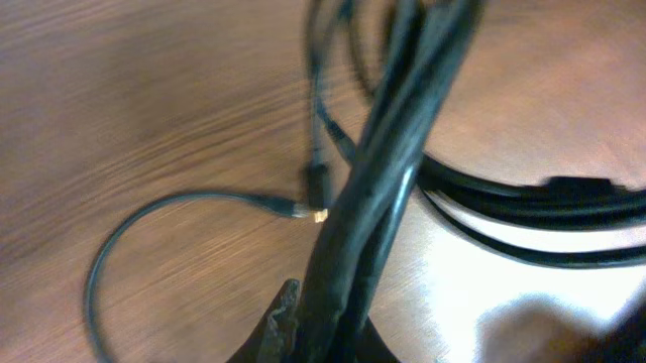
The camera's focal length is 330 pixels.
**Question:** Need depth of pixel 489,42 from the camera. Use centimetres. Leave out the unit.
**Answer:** 37

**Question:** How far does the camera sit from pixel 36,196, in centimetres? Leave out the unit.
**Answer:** 24

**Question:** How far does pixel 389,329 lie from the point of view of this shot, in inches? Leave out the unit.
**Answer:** 10

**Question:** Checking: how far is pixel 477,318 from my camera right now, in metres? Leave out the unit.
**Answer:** 0.28

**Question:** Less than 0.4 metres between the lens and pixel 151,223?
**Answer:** Yep

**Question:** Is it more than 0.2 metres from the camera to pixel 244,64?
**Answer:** Yep

